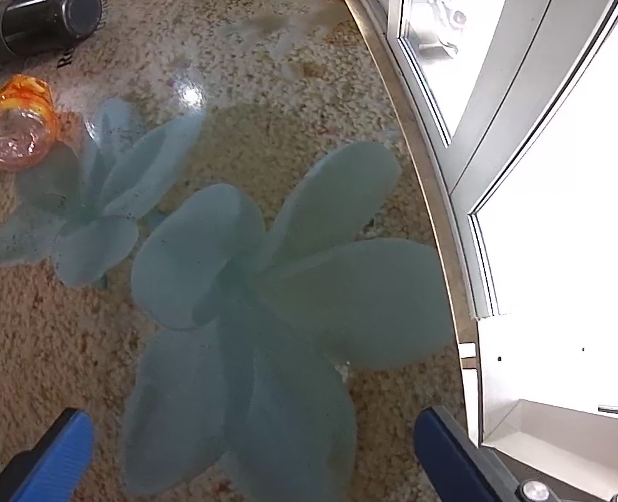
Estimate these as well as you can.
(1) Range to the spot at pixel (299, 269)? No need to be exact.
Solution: 0.21 m
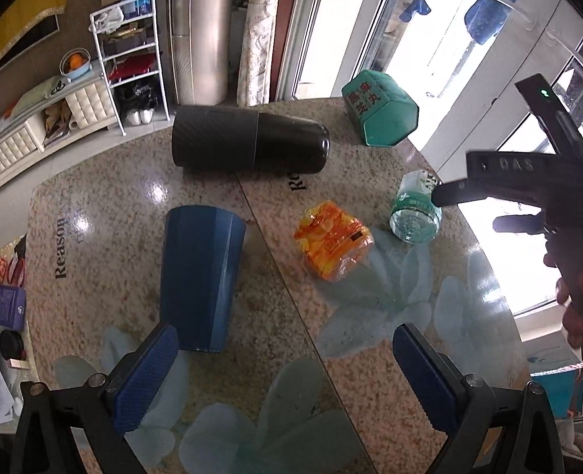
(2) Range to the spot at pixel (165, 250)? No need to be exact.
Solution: 0.19 m
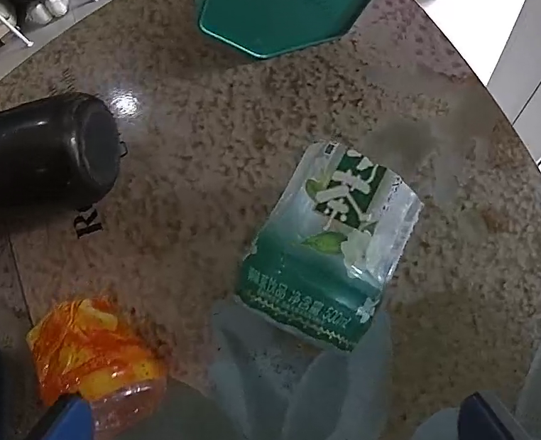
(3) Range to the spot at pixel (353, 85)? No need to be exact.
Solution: 0.25 m
